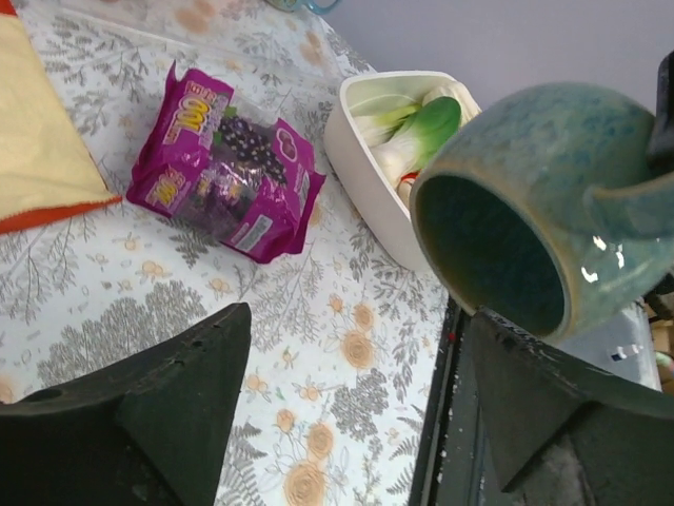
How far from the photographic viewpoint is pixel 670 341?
9.534ft

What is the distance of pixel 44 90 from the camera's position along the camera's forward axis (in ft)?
1.260

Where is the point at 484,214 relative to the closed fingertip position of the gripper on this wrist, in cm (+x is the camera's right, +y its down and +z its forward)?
(6.8, -4.0, 7.5)

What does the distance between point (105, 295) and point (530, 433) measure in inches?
13.66

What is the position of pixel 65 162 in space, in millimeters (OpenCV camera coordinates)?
(-219, -73, 378)

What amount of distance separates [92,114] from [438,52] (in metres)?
0.559

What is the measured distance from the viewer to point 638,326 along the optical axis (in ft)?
3.233

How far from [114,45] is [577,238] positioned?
490mm

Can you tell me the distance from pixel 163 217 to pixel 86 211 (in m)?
0.061

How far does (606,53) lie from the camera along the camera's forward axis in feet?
2.256

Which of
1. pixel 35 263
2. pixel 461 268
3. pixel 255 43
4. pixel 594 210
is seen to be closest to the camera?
pixel 594 210

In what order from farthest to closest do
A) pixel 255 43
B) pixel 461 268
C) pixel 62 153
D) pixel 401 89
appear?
pixel 401 89 > pixel 255 43 > pixel 62 153 > pixel 461 268

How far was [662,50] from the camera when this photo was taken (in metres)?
0.666

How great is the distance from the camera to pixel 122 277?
1.226ft

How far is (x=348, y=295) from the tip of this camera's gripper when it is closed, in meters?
0.362

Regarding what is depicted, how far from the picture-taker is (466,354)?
58.7 cm

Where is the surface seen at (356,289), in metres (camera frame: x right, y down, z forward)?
(0.023, 0.042, 0.522)

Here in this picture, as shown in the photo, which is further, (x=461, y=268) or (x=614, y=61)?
(x=614, y=61)

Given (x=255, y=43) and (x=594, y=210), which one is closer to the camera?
(x=594, y=210)

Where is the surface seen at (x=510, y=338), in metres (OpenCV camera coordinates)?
(0.042, 0.021, 0.106)

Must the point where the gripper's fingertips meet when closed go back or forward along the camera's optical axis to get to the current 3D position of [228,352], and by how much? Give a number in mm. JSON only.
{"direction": "back", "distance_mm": 21}

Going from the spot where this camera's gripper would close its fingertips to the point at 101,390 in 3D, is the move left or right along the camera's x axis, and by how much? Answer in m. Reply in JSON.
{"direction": "left", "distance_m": 0.047}

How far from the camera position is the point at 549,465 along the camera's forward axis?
81 millimetres

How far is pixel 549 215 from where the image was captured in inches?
5.82

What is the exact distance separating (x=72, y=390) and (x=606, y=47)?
83.9 centimetres

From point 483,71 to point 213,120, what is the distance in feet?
1.775

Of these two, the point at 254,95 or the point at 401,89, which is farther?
the point at 401,89
